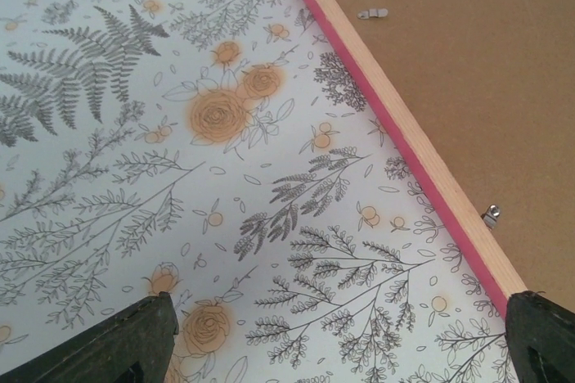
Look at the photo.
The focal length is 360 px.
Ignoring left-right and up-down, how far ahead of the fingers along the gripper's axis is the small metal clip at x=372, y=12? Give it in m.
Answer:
0.237 m or so.
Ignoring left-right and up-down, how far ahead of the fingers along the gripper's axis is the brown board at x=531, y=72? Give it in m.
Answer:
0.202 m or so.
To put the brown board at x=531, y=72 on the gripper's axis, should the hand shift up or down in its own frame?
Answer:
For pointing at the brown board at x=531, y=72, the required vertical shift in the gripper's own frame is up.
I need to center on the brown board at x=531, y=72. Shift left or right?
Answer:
Confirmed: right.
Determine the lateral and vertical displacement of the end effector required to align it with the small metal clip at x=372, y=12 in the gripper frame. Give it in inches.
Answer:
To line the gripper up with the small metal clip at x=372, y=12 in its own frame, it should move 1.1 in right and 3.1 in up.
